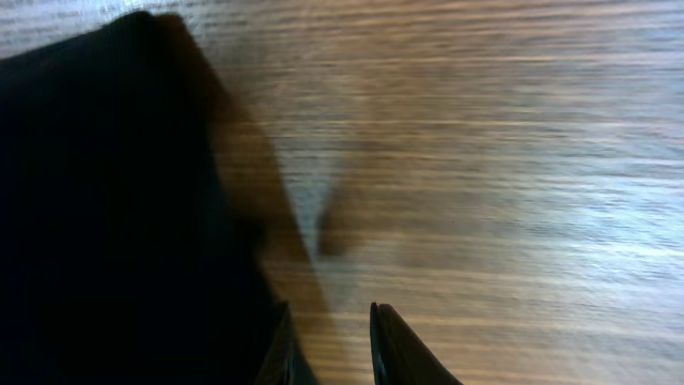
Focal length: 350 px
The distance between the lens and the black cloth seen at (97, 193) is 98 millimetres.
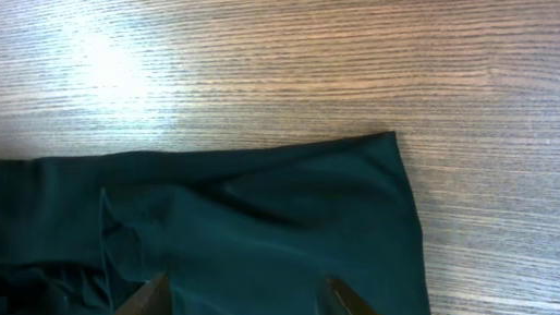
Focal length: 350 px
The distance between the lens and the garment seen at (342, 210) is 218 millimetres.
